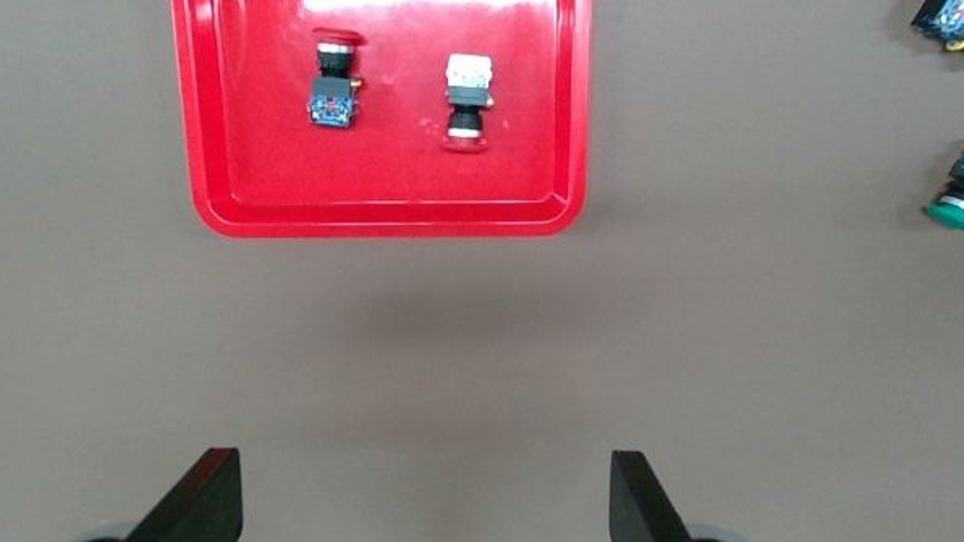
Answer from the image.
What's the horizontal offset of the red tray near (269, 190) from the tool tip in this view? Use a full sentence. The sideways correction needed to align the end effector with the red tray near (269, 190) is 6.5in left.
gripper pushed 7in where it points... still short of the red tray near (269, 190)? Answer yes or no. Yes.
